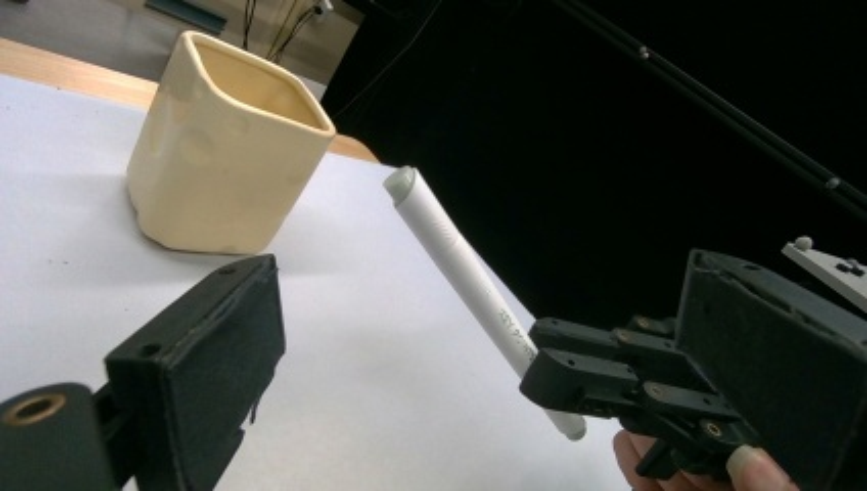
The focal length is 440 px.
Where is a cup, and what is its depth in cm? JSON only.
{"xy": [236, 136], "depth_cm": 22.9}
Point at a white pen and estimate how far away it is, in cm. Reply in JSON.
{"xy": [416, 203], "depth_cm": 13.9}
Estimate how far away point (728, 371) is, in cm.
7.9
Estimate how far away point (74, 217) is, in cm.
24.5
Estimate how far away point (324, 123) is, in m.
0.280
